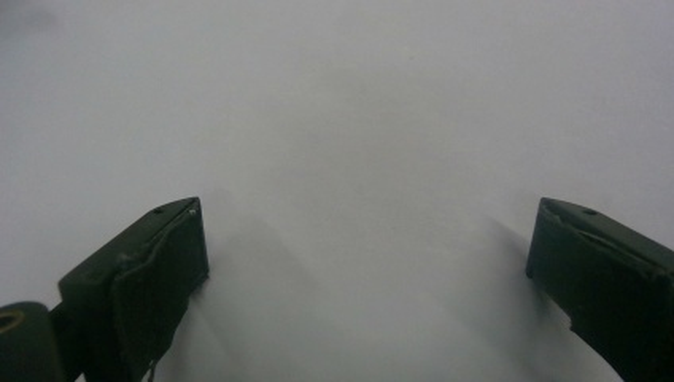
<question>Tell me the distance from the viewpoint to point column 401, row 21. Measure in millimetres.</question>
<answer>163 millimeters.</answer>
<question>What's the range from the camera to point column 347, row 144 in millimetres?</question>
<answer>135 millimeters.</answer>
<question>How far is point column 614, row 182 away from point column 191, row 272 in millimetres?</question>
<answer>149 millimeters.</answer>
